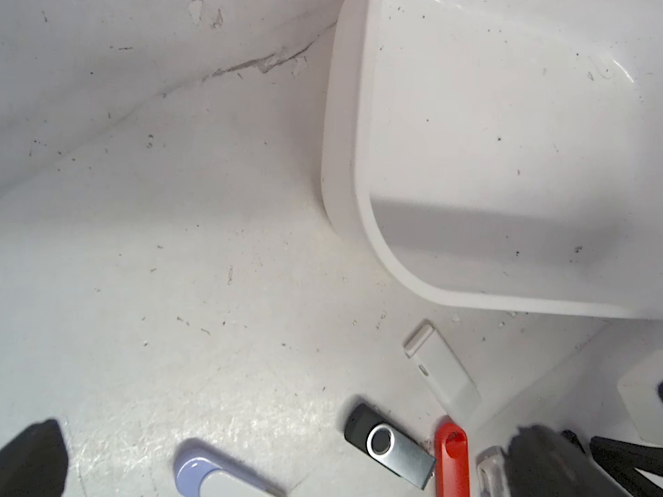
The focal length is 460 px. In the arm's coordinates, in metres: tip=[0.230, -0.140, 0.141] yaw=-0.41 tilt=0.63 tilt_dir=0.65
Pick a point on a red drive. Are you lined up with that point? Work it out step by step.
Red drive: at (452, 442)
Going straight down, the gripper lands at: (202, 325)
Offset right in the picture ≈ 0.137 m
Offset up in the picture ≈ -0.068 m
Picture right, in the arm's axes = (cos(yaw), sin(yaw)) = (cos(-0.41), sin(-0.41)) = (0.917, -0.399)
Picture up, in the arm's axes = (-sin(yaw), cos(yaw)) = (0.399, 0.917)
Move = offset right × picture right + offset up × picture up = 0.137 × (0.917, -0.399) + (-0.068) × (0.399, 0.917) = (0.098, -0.117) m
Target = tip + move = (0.230, -0.140) + (0.098, -0.117) = (0.328, -0.257) m
Length of the move = √(0.098² + (-0.117)²) = 0.153 m
Lined up (within 0.02 m)? 0.153 ≥ 0.02, so no
